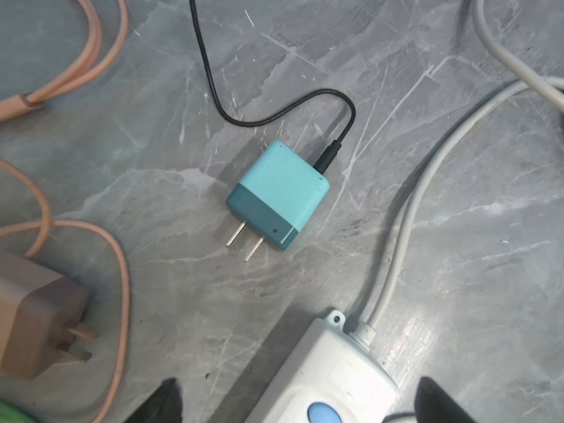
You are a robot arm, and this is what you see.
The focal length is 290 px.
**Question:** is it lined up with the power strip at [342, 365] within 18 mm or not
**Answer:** no

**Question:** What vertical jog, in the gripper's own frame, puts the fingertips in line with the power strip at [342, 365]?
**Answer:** 1.4 in down.

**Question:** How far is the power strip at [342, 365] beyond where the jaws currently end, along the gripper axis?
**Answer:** 1.5 in forward.

